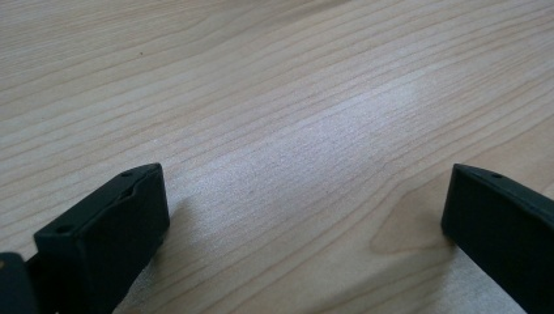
- depth reading for the spot at pixel (255, 289): 8.8cm.
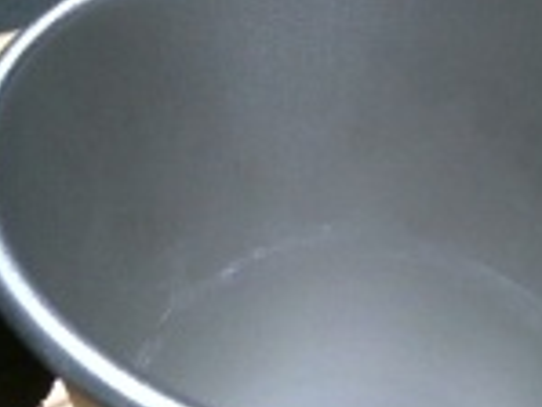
- depth reading for the spot at pixel (361, 190): 12.1cm.
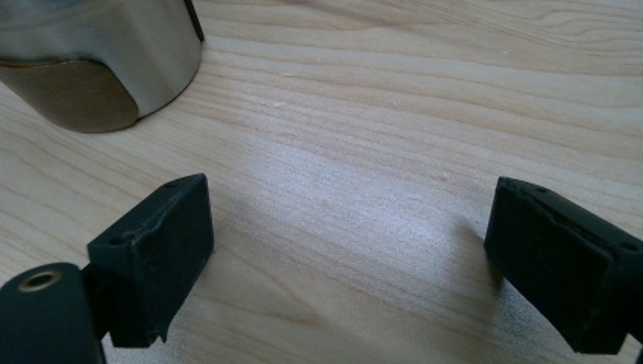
- depth reading for the spot at pixel (232, 64): 13.3cm.
